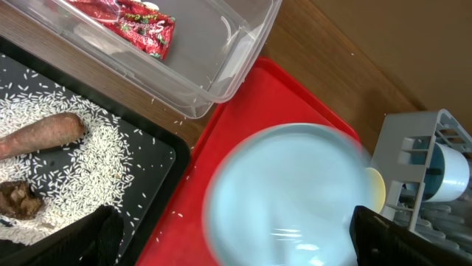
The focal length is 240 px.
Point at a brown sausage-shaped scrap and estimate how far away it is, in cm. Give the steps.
Pixel: (60, 128)
Opposite edges: (36, 122), (43, 148)
Size in the image = √((43 - 36)² + (148 - 122)²) = 27 px
Physical size ≈ 2.8 cm
Distance from the camera = focal length × physical size / size in the image = 240 × 2.8 / 27 = 24.9 cm
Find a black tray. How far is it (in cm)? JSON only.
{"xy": [171, 155], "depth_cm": 32.6}
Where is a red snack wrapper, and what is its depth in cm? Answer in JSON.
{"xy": [135, 21], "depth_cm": 29.1}
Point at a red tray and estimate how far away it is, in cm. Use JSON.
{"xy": [273, 102], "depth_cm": 40.5}
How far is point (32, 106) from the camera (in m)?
0.265
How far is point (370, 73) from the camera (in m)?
0.526
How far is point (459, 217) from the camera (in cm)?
45.3
